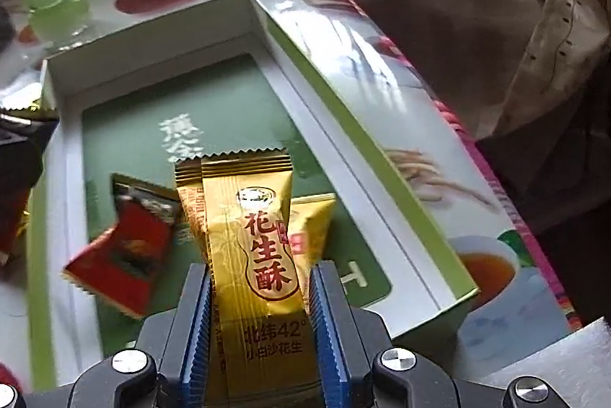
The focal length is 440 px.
I'm wondering whether the yellow packet near (265, 328) is less wide than 4 cm.
Answer: Yes.
what is distance of the yellow packet near (265, 328) to the camera
(in centimeters)
Answer: 10.6
